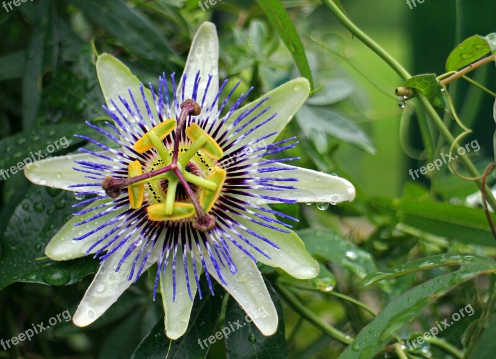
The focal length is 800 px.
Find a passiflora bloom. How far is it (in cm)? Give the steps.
Pixel: (186, 189)
Endpoints: (45, 251), (296, 142)
Span in pixels = √((296 − 45)² + (251 − 142)²) = 274 px
Real span ≈ 7.0 cm
Depth = focal length × real span ÷ span in pixels = 800 × 7.0 ÷ 274 = 20.4 cm
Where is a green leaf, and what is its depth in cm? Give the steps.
Pixel: (419, 266)
Endpoints: (363, 279), (472, 255)
Span in pixels = √((472 − 363)² + (279 − 255)²) = 112 px
Real span ≈ 2.8 cm
Depth = focal length × real span ÷ span in pixels = 800 × 2.8 ÷ 112 = 20.0 cm
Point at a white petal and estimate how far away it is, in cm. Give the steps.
Pixel: (307, 186)
Endpoints: (250, 190), (353, 189)
Span in pixels = √((353 − 250)² + (190 − 189)²) = 103 px
Real span ≈ 2.6 cm
Depth = focal length × real span ÷ span in pixels = 800 × 2.6 ÷ 103 = 20.2 cm
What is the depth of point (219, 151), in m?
0.204
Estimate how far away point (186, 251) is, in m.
0.204
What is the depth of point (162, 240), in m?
0.205
